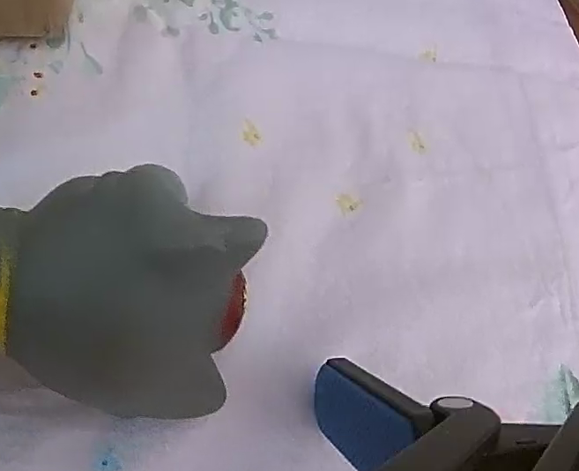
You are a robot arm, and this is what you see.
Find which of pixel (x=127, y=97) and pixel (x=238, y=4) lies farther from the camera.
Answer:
pixel (x=238, y=4)
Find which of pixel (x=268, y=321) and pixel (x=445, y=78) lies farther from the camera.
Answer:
pixel (x=445, y=78)
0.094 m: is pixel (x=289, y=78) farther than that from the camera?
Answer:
yes
